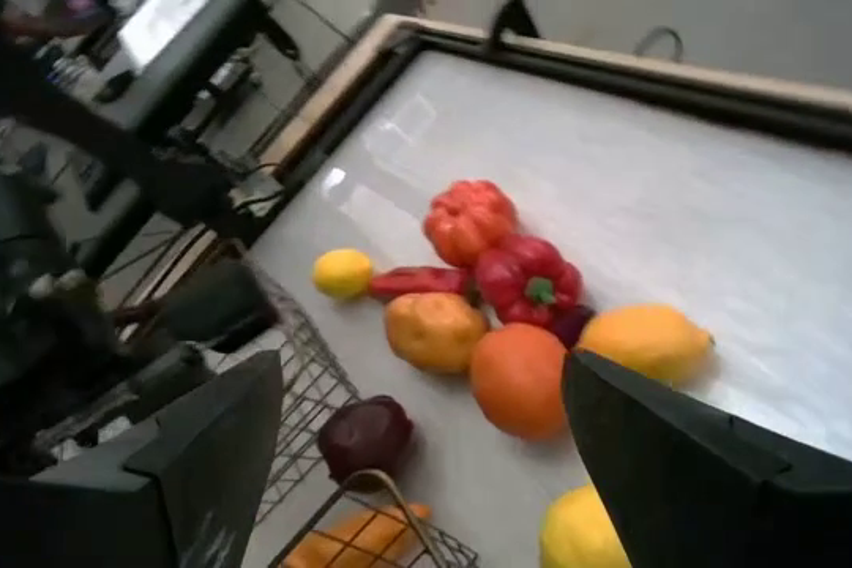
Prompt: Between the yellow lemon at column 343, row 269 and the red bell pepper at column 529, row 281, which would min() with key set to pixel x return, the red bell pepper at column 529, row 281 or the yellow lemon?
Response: the yellow lemon

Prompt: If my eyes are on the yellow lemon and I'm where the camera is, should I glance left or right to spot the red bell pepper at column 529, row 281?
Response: right

